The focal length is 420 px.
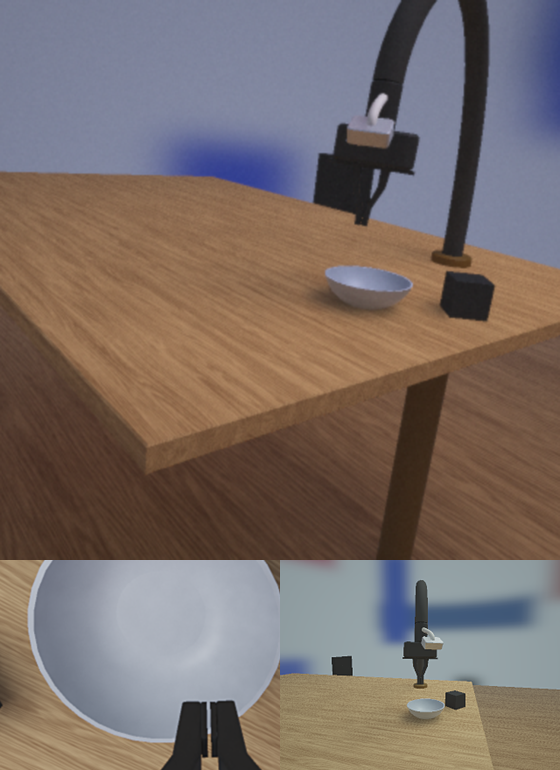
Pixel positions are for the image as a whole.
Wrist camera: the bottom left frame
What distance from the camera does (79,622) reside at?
0.27 meters

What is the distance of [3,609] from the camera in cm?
28.3

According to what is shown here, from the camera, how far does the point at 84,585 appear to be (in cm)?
25.5

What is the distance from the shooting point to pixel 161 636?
276 mm

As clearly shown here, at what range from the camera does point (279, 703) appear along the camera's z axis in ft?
0.96

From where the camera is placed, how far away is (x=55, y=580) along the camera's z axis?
237mm

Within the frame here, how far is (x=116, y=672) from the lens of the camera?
0.924 feet

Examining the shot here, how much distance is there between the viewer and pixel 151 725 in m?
0.27

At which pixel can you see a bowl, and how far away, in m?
(154, 619), 0.271 m
